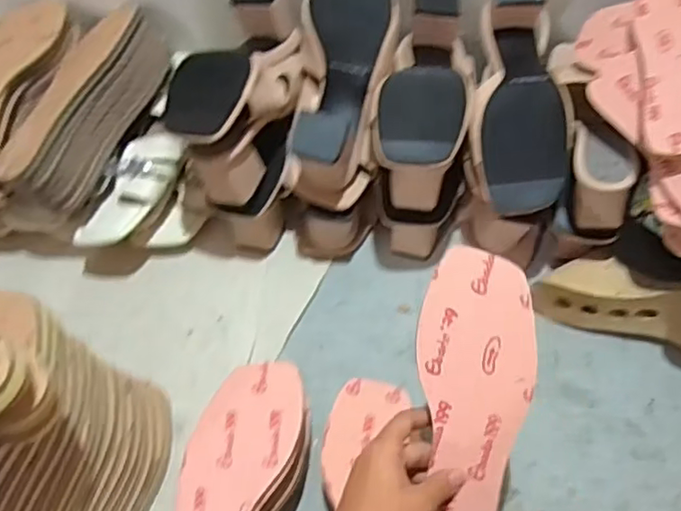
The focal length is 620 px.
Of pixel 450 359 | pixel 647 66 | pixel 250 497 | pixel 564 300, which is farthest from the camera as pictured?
pixel 564 300

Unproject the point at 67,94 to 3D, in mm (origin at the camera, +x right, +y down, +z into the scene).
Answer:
(-274, -161, 704)

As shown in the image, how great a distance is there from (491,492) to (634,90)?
0.380 metres

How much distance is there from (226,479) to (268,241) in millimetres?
294

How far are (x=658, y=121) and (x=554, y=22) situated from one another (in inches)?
9.53

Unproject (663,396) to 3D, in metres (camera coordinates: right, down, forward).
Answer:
(0.319, 0.139, 0.563)

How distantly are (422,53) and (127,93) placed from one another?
31.8 centimetres

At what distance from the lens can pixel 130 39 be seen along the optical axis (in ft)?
2.366

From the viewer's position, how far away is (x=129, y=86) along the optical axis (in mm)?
718

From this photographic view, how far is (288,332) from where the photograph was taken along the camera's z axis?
0.657 metres

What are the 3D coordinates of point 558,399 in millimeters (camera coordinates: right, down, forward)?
(218, 144, 583)

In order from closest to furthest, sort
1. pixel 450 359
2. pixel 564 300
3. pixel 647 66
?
pixel 450 359 → pixel 647 66 → pixel 564 300

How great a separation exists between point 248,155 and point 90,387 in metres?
0.259

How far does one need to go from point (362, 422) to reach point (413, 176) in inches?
9.60

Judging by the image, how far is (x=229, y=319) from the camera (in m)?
0.676

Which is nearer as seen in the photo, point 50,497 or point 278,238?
point 50,497

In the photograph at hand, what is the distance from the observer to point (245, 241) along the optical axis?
2.342 ft

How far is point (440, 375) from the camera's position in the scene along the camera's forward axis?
0.425m

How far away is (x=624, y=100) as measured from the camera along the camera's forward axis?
1.808 feet

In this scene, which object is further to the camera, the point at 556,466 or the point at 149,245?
the point at 149,245

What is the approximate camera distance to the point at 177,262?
2.340 feet

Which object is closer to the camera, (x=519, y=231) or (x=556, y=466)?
(x=556, y=466)

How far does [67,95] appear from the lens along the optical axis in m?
0.702
